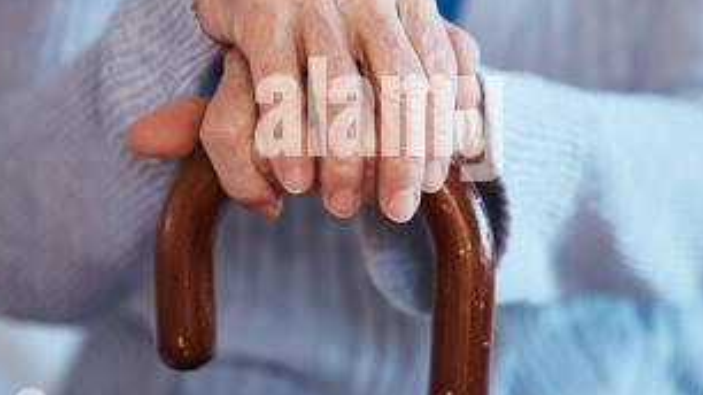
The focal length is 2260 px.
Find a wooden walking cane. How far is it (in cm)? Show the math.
Location: (446, 318)
Opposite edges: (157, 249), (490, 334)
Apparent size = √((490 - 157)² + (334 - 249)²) = 344 px
Actual size ≈ 12.8 cm
Distance = focal length · actual size / apparent size = 2260 · 12.8 / 344 = 84.1 cm
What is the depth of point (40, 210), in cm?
99.4
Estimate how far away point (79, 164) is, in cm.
96.3
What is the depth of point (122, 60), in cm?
90.2
